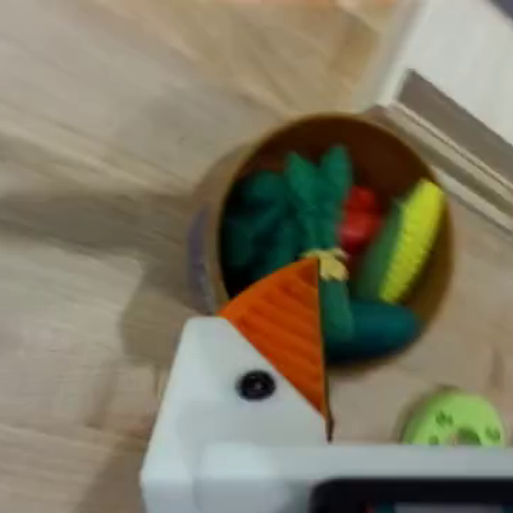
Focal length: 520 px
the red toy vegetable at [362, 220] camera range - 304 millimeters
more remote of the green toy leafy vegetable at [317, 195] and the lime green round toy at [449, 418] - The lime green round toy
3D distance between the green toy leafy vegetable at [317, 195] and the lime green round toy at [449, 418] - 222 millimeters
